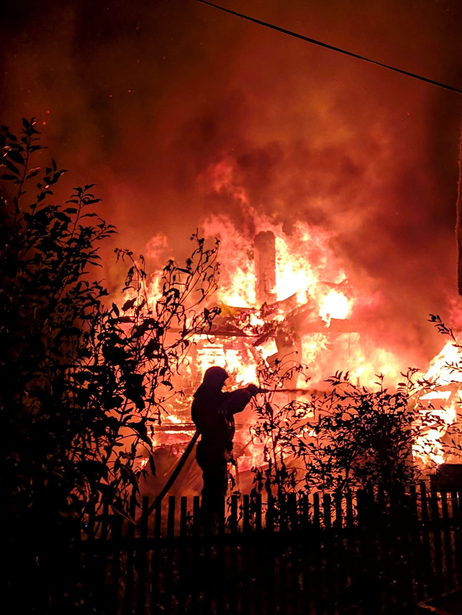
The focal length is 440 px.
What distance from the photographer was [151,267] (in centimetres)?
2047

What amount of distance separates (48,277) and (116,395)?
926 mm

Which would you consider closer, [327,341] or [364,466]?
[364,466]

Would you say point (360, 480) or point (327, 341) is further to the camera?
point (327, 341)

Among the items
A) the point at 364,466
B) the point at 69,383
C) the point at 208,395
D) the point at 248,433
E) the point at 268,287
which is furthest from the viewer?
the point at 268,287

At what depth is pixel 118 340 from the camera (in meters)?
2.95

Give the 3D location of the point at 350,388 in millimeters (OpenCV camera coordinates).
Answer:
(4662, 3146, 17112)

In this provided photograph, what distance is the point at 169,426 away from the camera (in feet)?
43.0

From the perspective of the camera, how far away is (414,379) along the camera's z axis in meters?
17.3

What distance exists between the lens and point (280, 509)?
4754 millimetres

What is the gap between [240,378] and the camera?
15.2 metres

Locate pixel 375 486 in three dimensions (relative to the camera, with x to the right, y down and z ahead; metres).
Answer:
(2.09, 2.59, 6.39)

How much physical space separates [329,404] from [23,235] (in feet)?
39.4

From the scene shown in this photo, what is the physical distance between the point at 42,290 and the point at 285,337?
12.9m

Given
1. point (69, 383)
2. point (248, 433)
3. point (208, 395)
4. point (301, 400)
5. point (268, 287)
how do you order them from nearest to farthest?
point (69, 383) < point (208, 395) < point (248, 433) < point (301, 400) < point (268, 287)

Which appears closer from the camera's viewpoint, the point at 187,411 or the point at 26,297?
the point at 26,297

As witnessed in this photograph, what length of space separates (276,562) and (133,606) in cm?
183

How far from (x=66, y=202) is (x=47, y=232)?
0.60m

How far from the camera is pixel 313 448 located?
514 centimetres

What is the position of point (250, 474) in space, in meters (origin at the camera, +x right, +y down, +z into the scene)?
(0.49, 4.25, 11.22)

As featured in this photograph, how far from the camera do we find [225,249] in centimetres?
2229

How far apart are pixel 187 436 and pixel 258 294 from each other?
8.90 m

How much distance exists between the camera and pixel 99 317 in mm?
3885
